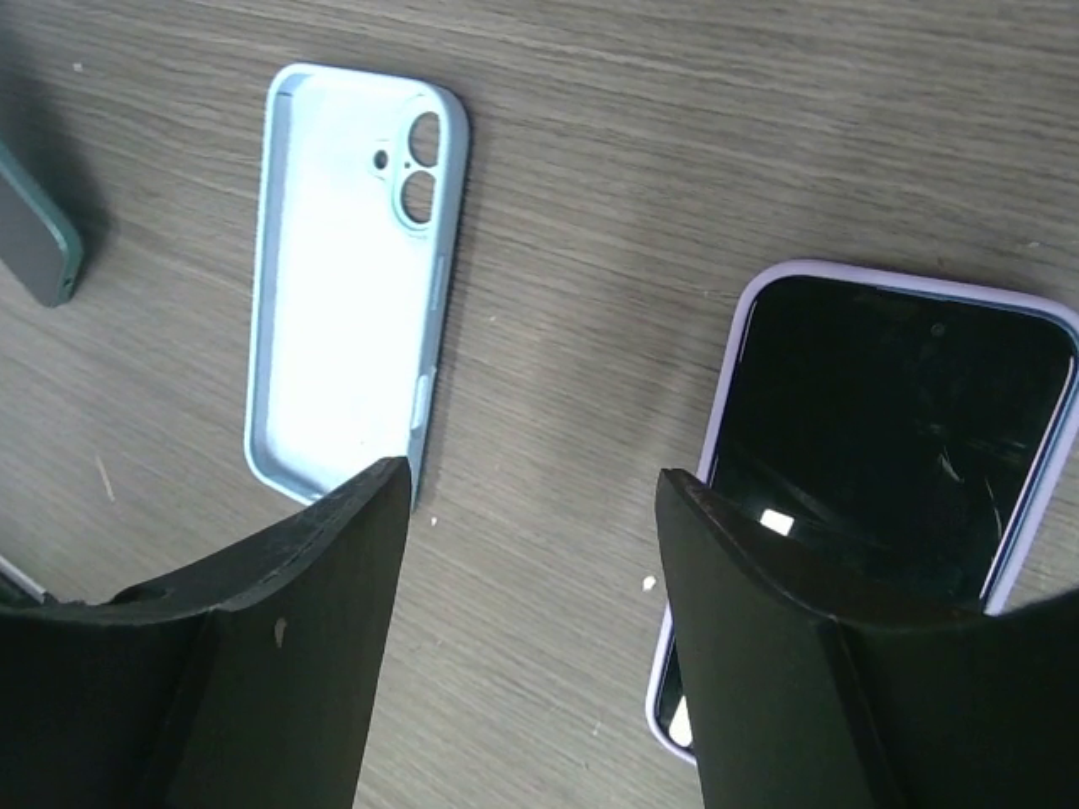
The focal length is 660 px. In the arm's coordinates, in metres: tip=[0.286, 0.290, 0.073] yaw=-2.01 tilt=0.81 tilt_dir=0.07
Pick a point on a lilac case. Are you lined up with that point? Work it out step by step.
Lilac case: pixel (729, 386)
Where the gripper would land if it went straight down: (617, 433)
Error right in the picture ≈ 0.034 m
Error up in the picture ≈ 0.019 m
Picture right, in the arm's axes = (cos(yaw), sin(yaw)) = (cos(-2.01), sin(-2.01)) = (-0.425, -0.905)
Picture up, in the arm's axes = (-sin(yaw), cos(yaw)) = (0.905, -0.425)
Move = error right · picture right + error up · picture up = 0.034 · (-0.425, -0.905) + 0.019 · (0.905, -0.425) = (0.003, -0.039) m
Target = tip + move = (0.286, 0.290) + (0.003, -0.039) = (0.289, 0.251) m
Distance to move = √(0.003² + (-0.039)²) = 0.039 m
Lined up (within 0.02 m)? 0.039 ≥ 0.02, so no
